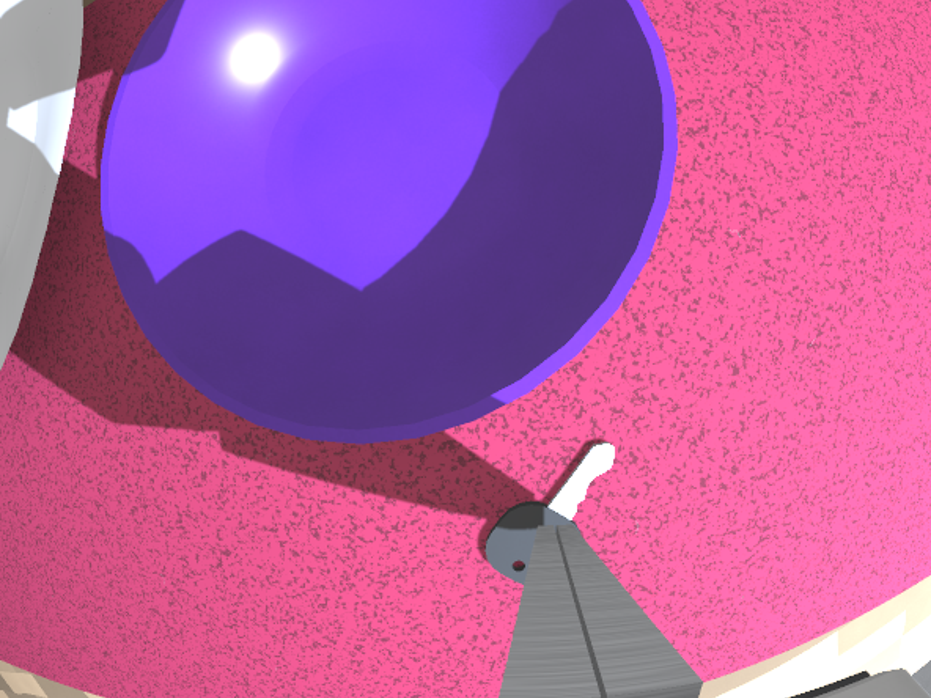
What left/right and up/down correction puts the bowl at pixel (386,180) dead ahead of the jaws?

left by 4.6 cm and up by 9.8 cm

What left/right and up/down correction puts the key dead ahead of the jaws?

left by 0.8 cm and up by 0.3 cm

What left/right and up/down correction puts point (890,502) dead ahead of the jaws?

right by 13.5 cm and down by 1.0 cm

What left/right and up/down correction puts point (714,304) dead ahead of the jaws?

right by 4.7 cm and up by 6.4 cm

